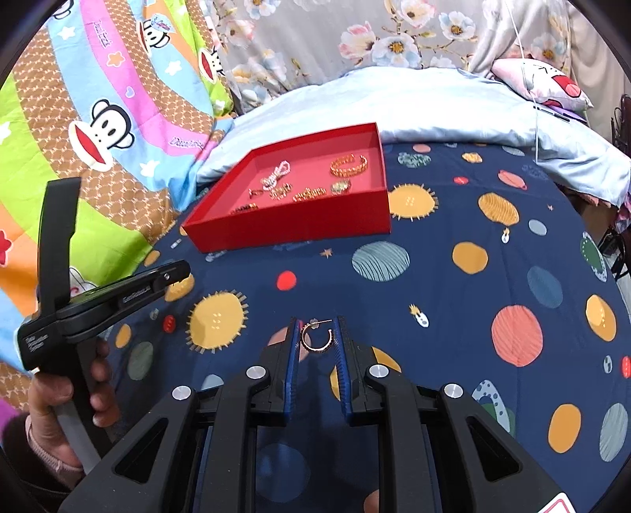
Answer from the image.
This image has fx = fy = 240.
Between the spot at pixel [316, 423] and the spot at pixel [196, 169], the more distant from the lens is the spot at pixel [196, 169].
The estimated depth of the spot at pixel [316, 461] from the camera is 114 millimeters.
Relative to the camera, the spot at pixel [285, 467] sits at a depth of 114 millimeters.
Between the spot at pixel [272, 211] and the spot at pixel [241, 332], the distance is 116 millimeters.
